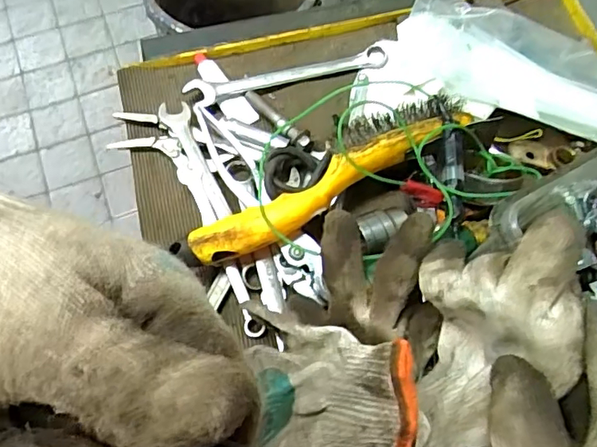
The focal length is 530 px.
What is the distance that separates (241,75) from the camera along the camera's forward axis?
0.508 m

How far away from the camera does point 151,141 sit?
18.57 inches

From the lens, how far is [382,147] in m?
0.413

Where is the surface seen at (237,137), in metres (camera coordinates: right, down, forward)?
(-0.053, -0.076, 0.467)

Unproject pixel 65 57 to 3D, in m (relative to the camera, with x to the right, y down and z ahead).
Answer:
(-0.780, -0.556, 1.787)

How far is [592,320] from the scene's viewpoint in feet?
0.901

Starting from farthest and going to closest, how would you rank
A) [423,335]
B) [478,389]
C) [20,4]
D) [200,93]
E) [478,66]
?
[20,4], [200,93], [478,66], [423,335], [478,389]

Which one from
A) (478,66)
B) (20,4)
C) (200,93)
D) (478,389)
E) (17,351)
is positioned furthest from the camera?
(20,4)

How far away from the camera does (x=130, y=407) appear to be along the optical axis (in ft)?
0.451

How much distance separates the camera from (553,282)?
0.900 ft

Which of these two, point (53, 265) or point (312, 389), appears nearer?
point (53, 265)

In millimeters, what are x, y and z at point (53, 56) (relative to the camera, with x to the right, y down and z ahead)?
(-818, -560, 1782)

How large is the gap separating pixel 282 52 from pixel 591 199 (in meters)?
0.301

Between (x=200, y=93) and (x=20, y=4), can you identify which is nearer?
(x=200, y=93)

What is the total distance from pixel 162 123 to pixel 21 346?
35.8cm

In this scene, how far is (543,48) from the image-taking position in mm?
485

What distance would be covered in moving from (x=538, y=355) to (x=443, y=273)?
0.071 m

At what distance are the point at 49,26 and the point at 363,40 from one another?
1636mm

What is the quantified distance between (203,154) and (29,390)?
33.8 centimetres

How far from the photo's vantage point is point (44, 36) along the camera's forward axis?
1.789 metres

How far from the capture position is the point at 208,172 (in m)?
0.458

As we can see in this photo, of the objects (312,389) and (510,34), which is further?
(510,34)

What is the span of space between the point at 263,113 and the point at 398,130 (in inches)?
5.26
